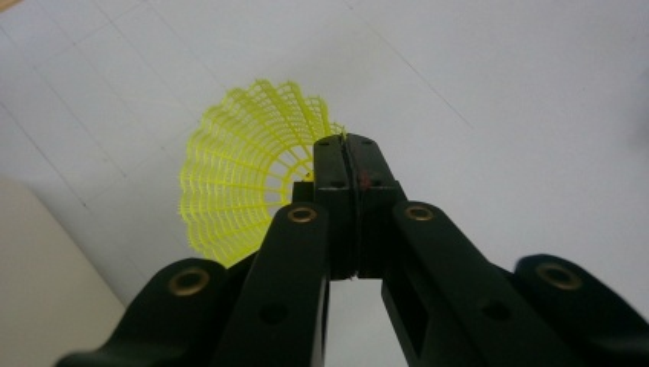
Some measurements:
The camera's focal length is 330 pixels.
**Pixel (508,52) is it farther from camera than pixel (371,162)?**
Yes

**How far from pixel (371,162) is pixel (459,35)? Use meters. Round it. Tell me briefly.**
I get 0.22 meters.

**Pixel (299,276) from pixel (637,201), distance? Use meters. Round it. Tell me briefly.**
0.31 meters or so.

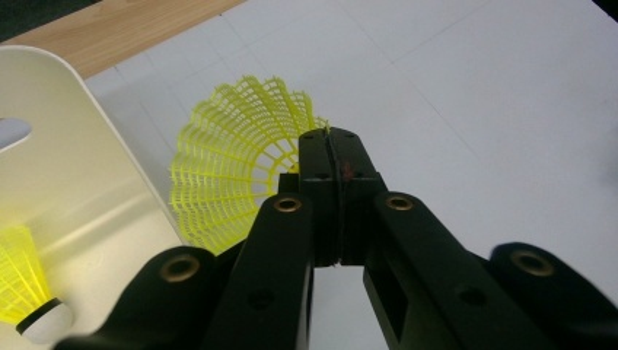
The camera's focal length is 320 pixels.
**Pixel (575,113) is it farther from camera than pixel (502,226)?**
Yes

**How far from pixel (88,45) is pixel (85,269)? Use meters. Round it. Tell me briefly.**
I get 0.23 meters.

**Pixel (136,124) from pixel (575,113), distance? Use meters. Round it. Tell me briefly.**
0.46 meters or so.

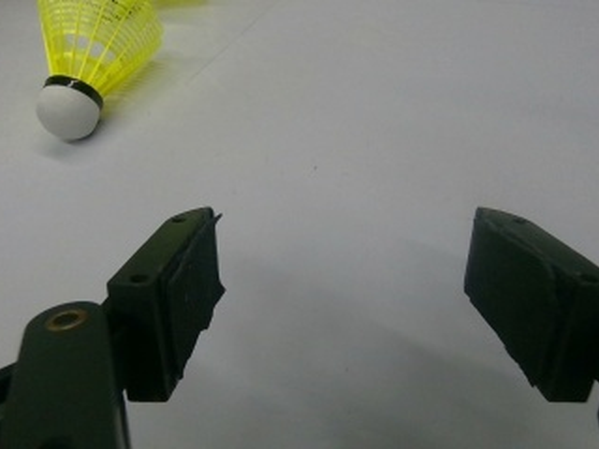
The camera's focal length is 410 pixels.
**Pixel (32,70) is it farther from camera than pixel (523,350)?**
Yes

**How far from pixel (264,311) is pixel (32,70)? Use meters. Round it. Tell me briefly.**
I get 0.24 meters.

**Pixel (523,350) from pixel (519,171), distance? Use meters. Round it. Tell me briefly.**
0.10 meters or so.

